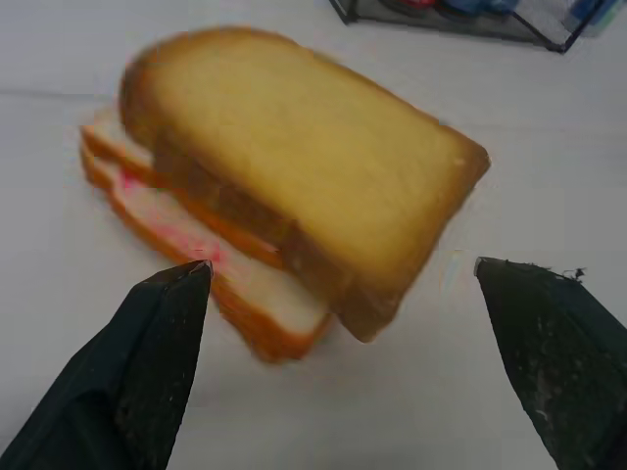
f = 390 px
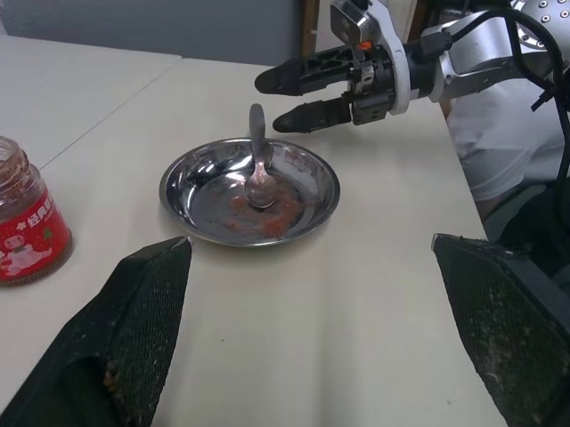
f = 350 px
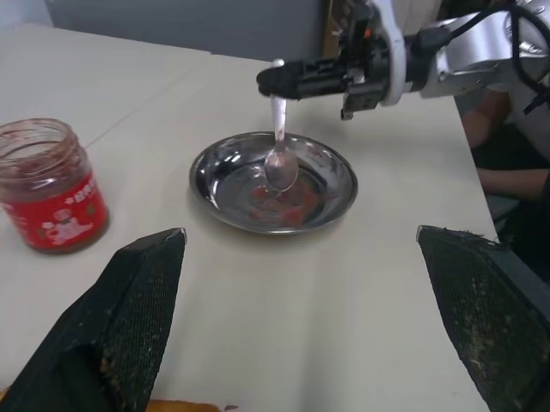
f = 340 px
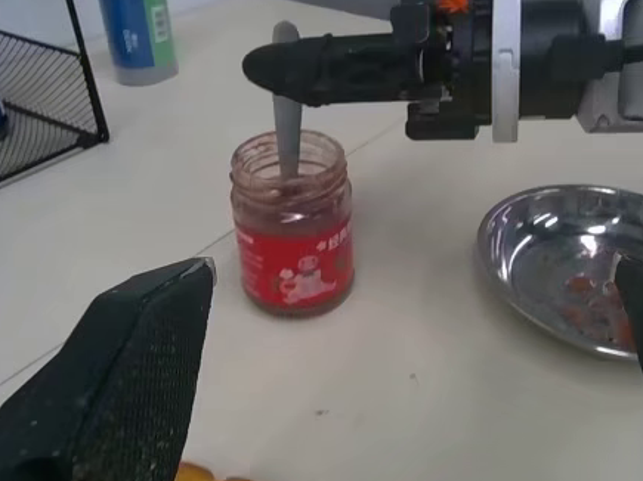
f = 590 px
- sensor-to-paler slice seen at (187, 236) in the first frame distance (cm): 14.9
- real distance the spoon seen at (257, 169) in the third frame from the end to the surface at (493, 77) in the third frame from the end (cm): 20.7
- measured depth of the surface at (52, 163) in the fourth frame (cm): 42.7
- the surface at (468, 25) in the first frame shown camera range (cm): 44.0
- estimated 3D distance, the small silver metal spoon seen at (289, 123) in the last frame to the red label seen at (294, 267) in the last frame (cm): 6.5
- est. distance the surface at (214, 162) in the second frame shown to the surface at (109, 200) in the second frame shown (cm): 9.2
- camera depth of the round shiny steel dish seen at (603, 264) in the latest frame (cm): 30.8
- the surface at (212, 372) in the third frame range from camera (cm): 18.2
